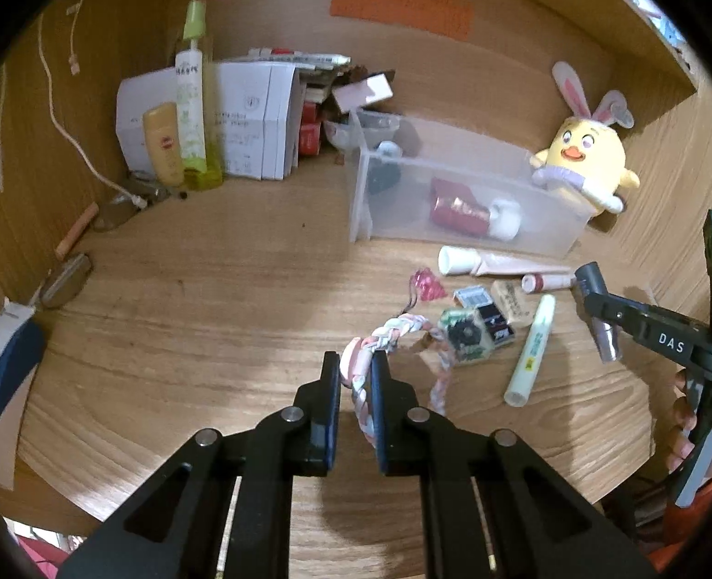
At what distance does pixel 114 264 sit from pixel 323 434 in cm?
23.9

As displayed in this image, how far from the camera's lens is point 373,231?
0.754ft

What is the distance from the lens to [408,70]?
0.327 m

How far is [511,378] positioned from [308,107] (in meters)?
0.338

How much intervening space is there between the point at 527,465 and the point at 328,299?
0.153 meters

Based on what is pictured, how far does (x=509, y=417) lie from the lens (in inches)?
5.41

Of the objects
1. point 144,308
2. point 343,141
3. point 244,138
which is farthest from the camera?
point 343,141

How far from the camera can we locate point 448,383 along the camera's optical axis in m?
0.140

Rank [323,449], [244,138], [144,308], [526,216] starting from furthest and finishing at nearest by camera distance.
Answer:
[244,138] → [526,216] → [144,308] → [323,449]

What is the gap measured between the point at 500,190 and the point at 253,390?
0.228 metres

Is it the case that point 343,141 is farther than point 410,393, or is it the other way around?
point 343,141

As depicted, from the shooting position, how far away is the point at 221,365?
0.468 feet

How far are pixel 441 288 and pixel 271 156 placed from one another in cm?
22.1

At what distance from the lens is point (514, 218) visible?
223 millimetres

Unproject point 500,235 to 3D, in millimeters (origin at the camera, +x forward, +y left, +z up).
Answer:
(239, -136, 51)

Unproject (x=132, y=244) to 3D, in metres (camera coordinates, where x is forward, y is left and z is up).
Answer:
(0.200, 0.208, 0.042)

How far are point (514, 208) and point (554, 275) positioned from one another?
2.85 inches

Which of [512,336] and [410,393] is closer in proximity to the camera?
[410,393]

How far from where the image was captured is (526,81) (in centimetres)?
31.5

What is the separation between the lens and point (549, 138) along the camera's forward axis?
38.6cm

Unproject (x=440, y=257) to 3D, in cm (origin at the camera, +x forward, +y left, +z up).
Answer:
(22.0, -6.8, 2.6)

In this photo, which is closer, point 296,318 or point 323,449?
point 323,449

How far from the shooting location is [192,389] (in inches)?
5.09
